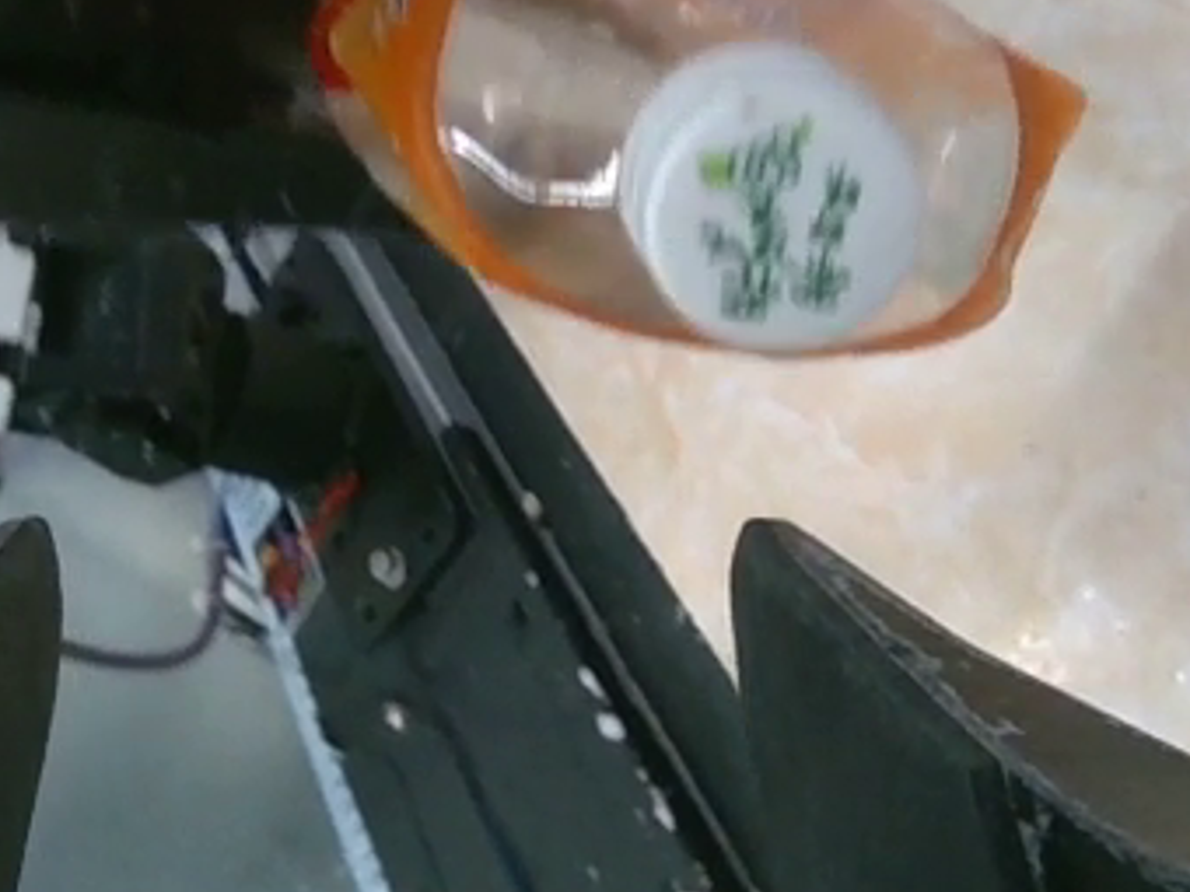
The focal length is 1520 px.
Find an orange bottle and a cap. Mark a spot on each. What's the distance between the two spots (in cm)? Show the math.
Orange bottle: pixel (670, 110), depth ≈ 16.0 cm
Cap: pixel (771, 180), depth ≈ 15.4 cm
Difference in the image plane ≈ 1.2 cm
Depth difference = 16.0 - 15.4 = 0.6 cm
Total distance = √(difference in the image plane² + depth difference²) = √(1.2² + 0.6²) = 1.3 cm
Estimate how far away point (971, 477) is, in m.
0.389
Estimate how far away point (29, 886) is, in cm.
72.8
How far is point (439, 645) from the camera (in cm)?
53.2
